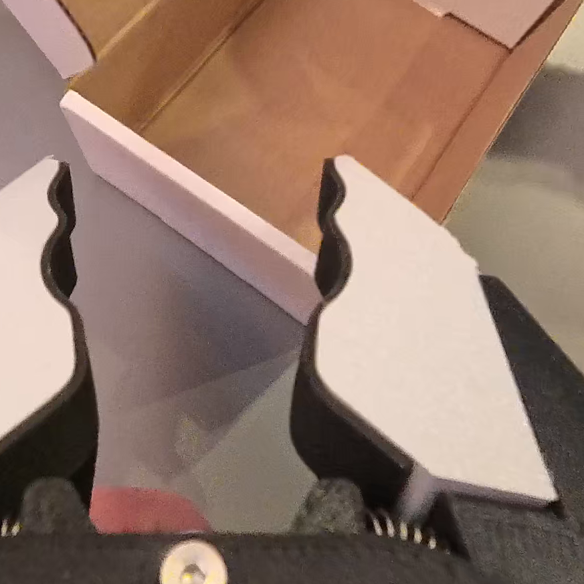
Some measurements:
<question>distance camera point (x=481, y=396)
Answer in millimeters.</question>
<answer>78 millimeters</answer>
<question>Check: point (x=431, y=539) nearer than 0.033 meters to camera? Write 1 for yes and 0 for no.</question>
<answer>0</answer>
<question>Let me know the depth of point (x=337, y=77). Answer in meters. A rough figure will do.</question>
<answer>0.22 meters</answer>
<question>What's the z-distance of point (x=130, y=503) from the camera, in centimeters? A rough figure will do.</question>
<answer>18 centimeters</answer>
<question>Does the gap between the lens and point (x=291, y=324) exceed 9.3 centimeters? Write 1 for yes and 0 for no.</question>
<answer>1</answer>
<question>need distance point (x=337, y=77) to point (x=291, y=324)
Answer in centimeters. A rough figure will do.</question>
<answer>10 centimeters</answer>
